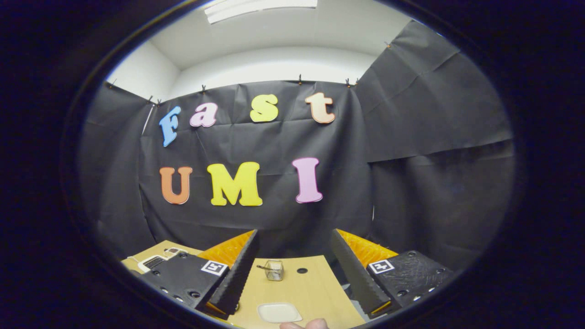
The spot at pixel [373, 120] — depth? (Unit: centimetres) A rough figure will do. 82cm
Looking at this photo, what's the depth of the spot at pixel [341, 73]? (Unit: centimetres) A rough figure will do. 100cm
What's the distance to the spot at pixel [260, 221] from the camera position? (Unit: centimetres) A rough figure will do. 85cm
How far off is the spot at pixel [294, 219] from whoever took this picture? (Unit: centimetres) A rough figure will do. 87cm
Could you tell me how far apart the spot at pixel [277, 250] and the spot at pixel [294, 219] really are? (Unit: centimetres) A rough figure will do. 29cm
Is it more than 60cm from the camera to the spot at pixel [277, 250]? yes
